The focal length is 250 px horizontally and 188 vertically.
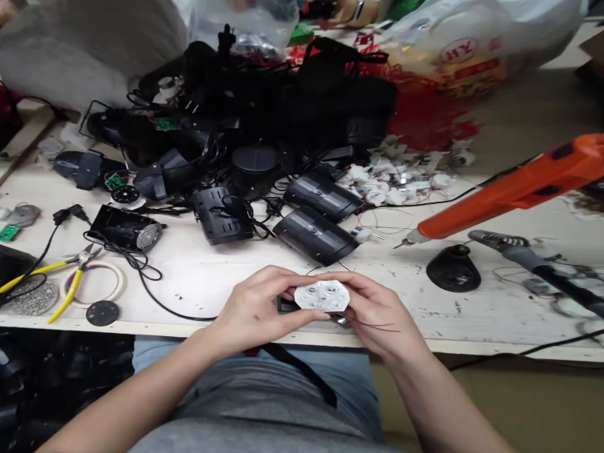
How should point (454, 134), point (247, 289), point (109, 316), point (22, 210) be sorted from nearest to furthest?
point (247, 289), point (109, 316), point (22, 210), point (454, 134)

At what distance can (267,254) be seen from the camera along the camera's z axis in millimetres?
407

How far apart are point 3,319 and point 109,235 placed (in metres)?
0.218

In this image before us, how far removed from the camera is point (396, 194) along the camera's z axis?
1.639ft

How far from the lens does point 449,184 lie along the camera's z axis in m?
0.537

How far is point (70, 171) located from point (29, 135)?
23.2 cm

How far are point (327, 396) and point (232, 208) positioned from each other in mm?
371

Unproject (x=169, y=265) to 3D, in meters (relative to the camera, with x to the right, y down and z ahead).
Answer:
(-0.207, 0.082, 0.352)

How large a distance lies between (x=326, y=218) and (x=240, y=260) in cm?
15.8

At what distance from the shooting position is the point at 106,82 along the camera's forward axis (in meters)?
0.403

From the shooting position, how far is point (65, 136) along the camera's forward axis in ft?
1.431

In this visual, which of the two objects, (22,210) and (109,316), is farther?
(22,210)

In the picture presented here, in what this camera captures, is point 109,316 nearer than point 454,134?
Yes

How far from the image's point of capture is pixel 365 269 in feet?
1.416

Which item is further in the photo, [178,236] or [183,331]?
[178,236]

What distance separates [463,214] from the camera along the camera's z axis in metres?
0.303

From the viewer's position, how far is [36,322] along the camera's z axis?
0.255 m

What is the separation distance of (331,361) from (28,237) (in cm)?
60.9

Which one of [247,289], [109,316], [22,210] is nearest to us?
[247,289]

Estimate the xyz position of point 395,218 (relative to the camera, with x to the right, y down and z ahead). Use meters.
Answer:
(0.149, -0.017, 0.489)

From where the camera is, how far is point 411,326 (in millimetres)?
288

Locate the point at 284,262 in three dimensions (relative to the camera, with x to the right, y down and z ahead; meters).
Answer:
(-0.030, 0.077, 0.409)

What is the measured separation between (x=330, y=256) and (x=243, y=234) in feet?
0.420
